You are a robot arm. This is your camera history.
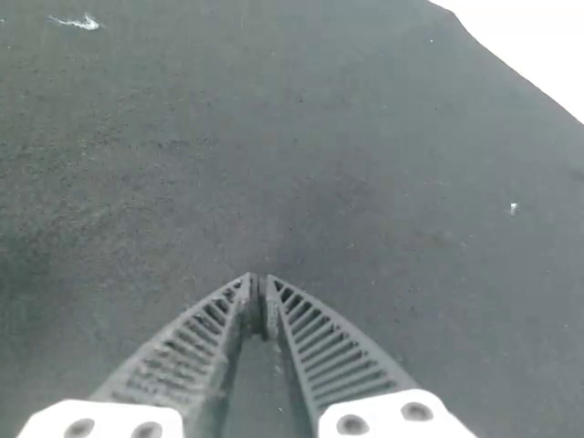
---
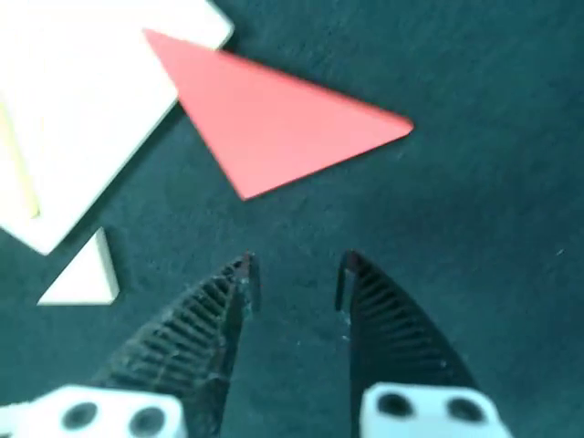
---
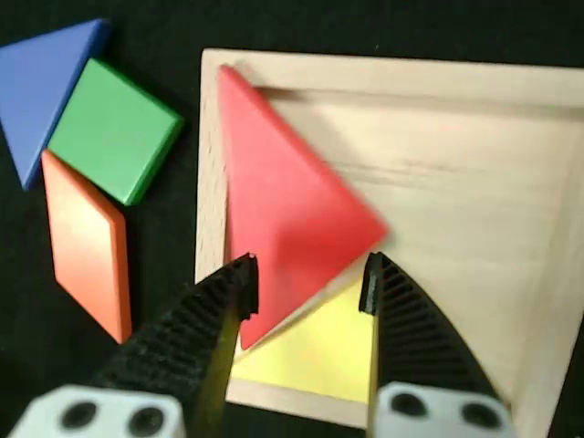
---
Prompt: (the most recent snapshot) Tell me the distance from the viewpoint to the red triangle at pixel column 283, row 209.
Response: The camera is 14.1 cm from the red triangle at pixel column 283, row 209.

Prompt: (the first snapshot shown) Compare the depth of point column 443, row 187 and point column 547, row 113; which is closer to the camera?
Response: Should be point column 443, row 187.

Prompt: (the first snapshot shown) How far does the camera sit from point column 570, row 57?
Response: It's 32.1 cm away.

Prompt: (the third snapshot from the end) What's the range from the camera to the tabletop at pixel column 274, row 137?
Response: It's about 23.2 cm away.

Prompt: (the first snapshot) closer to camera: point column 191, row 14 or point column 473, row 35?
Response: Point column 191, row 14.

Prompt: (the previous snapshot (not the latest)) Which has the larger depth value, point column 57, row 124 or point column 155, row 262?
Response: Point column 155, row 262 is further away.

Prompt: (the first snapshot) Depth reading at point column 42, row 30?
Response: Point column 42, row 30 sits about 23.5 cm away.

